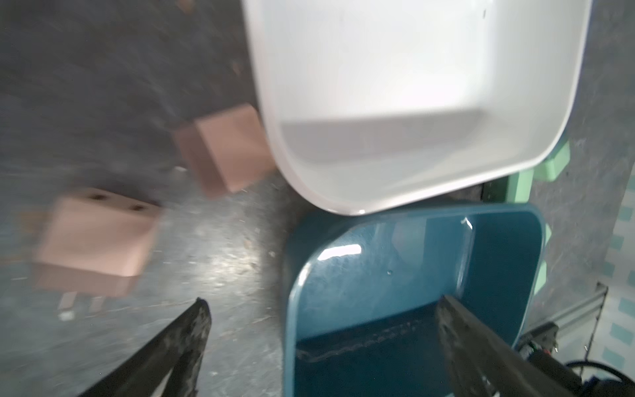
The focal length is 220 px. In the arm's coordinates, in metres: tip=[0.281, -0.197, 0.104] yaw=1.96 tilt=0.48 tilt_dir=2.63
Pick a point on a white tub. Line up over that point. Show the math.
White tub: pixel (415, 97)
Going straight down, the gripper lands at: (301, 286)
Offset right in the image: about 0.121 m
Offset up in the image: about 0.109 m
Image right, in the arm's axes = (cos(yaw), sin(yaw)) = (cos(1.96), sin(1.96)) = (-0.379, 0.925)
Image up, in the arm's axes = (-sin(yaw), cos(yaw)) = (-0.925, -0.379)
Move = offset right * image right + offset up * image up = 0.121 * (-0.379, 0.925) + 0.109 * (-0.925, -0.379) = (-0.147, 0.071) m
New position = tip + move = (0.281, -0.197) + (-0.147, 0.071) = (0.134, -0.126) m
Length of the move = sqrt((-0.147)^2 + 0.071^2) = 0.163 m
Lined up before the move (within 0.02 m)? 0.163 >= 0.02, so no
